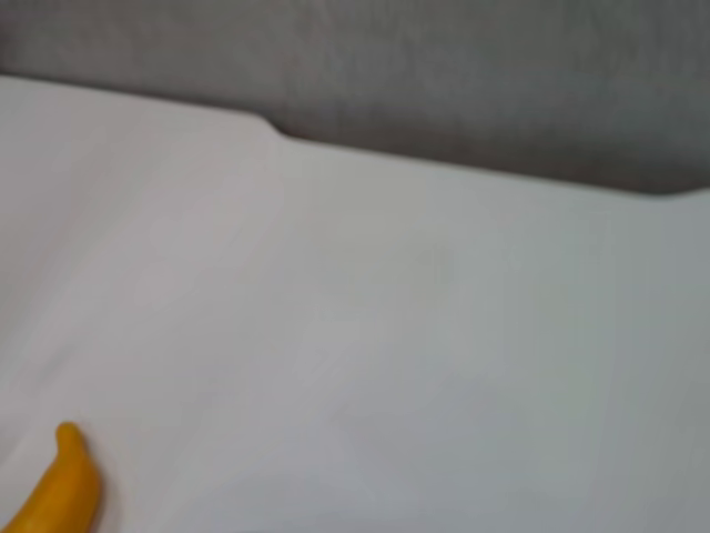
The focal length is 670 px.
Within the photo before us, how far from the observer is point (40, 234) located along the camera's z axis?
22.84 inches

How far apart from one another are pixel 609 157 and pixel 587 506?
0.28 meters

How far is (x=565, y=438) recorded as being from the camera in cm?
38.3

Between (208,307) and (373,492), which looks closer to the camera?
(373,492)

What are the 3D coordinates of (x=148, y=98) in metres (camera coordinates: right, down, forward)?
(-0.217, -0.172, 0.685)

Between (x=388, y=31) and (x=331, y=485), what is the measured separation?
0.34 meters

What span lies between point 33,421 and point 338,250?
24.0 cm

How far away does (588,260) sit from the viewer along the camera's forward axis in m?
0.46

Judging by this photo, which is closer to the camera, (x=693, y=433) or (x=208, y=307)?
(x=693, y=433)

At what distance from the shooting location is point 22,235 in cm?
58.2

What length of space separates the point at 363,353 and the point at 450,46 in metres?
0.24

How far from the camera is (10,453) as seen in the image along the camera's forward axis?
44.4 centimetres

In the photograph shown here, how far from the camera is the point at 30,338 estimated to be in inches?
19.92

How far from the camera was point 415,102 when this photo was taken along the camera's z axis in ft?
1.83

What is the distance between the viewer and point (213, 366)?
45.9 centimetres

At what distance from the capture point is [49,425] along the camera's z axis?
452 mm

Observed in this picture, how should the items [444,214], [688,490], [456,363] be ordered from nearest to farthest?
1. [688,490]
2. [456,363]
3. [444,214]

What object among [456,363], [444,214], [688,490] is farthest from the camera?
[444,214]

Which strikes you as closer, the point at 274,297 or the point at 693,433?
the point at 693,433

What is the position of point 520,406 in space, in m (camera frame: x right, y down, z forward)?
(0.094, 0.082, 0.400)

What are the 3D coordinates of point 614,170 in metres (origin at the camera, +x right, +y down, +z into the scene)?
(0.199, -0.077, 0.534)

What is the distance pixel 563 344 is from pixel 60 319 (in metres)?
0.37

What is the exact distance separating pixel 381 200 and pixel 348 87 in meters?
0.11
